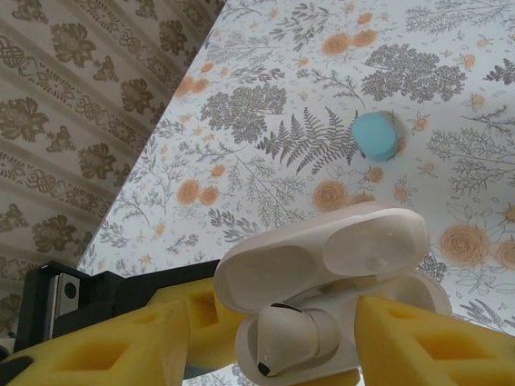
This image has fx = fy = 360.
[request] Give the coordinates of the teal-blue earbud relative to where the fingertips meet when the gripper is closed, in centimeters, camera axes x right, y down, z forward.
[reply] (11.9, -8.4, 30.4)
